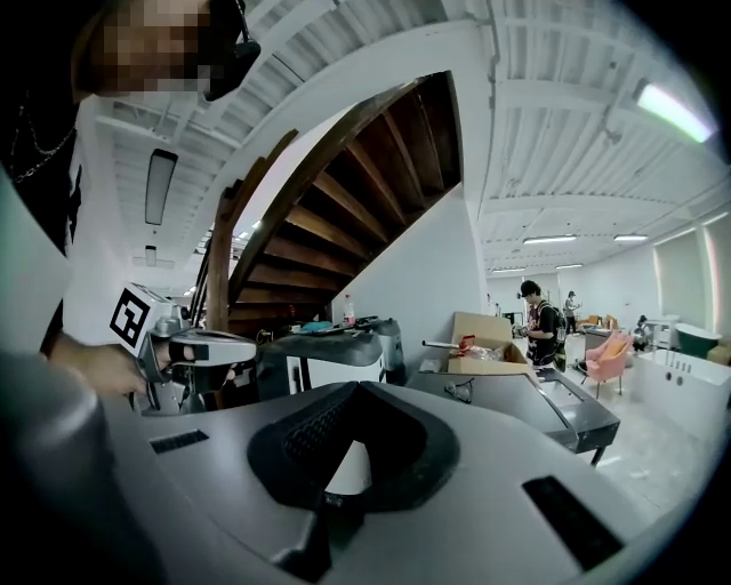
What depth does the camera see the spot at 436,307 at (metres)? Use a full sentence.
Measured from the camera, the spot at 436,307 is 1.7 metres away.
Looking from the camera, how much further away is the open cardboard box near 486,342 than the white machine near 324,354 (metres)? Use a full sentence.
With the white machine near 324,354 set to zero depth, the open cardboard box near 486,342 sits at 0.6 metres.
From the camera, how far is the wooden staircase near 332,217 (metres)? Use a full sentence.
The distance between the camera and the wooden staircase near 332,217 comes out to 1.3 metres.
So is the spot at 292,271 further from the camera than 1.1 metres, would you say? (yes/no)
Yes.
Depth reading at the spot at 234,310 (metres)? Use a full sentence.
In camera coordinates, the spot at 234,310 has a depth of 1.4 metres.
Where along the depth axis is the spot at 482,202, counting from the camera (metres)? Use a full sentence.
The distance between the lens and the spot at 482,202 is 1.7 metres.
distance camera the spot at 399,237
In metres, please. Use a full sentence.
The estimated depth of the spot at 399,237 from the camera is 1.9 metres.
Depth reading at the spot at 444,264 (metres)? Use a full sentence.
Along the camera's viewing axis, the spot at 444,264 is 1.7 metres out.
